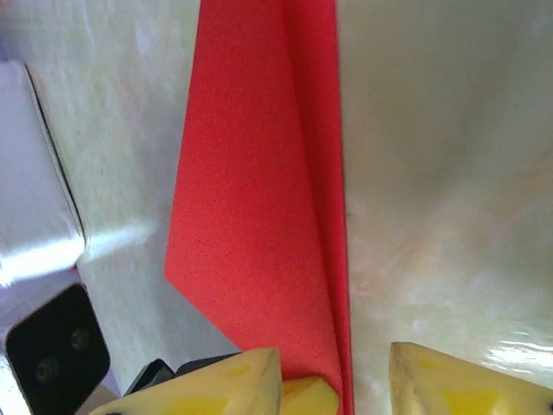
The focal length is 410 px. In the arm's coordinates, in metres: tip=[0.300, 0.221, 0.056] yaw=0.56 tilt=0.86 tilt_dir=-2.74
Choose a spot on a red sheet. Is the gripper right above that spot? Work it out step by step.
Red sheet: pixel (247, 75)
Going straight down, the gripper lands at: (442, 296)
Offset right in the picture ≈ -0.059 m
Offset up in the picture ≈ 0.063 m
Picture right, in the arm's axes = (cos(yaw), sin(yaw)) = (cos(0.56), sin(0.56)) = (0.847, 0.531)
Picture up, in the arm's axes = (-sin(yaw), cos(yaw)) = (-0.531, 0.847)
Move = offset right × picture right + offset up × picture up = -0.059 × (0.847, 0.531) + 0.063 × (-0.531, 0.847) = (-0.083, 0.022) m
Goal = tip + move = (0.300, 0.221) + (-0.083, 0.022) = (0.217, 0.243) m
Distance to move = √((-0.083)² + 0.022²) = 0.086 m
Lined up (within 0.02 m)? 0.086 ≥ 0.02, so no
